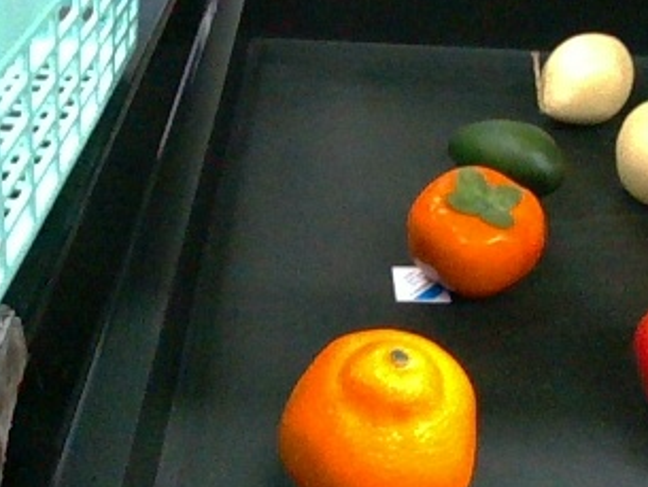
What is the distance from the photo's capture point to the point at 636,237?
660 millimetres

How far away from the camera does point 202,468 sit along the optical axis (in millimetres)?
459

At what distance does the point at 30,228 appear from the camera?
340mm

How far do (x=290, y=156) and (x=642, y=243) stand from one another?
0.290 meters

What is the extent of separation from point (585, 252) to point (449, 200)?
136mm

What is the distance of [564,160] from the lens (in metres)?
0.744

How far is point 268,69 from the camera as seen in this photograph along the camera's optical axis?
0.824m

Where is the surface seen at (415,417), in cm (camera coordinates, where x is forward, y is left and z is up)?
(40.2, -4.2, -7.9)

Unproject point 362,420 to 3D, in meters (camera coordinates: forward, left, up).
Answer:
(0.402, -0.017, -0.081)

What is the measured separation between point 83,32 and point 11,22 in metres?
0.097

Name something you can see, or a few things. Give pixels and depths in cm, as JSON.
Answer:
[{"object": "orange", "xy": [379, 428], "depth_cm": 40.0}]

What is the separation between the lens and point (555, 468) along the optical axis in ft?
1.571

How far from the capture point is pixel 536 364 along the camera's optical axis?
0.548 meters

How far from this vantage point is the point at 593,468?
1.576 ft
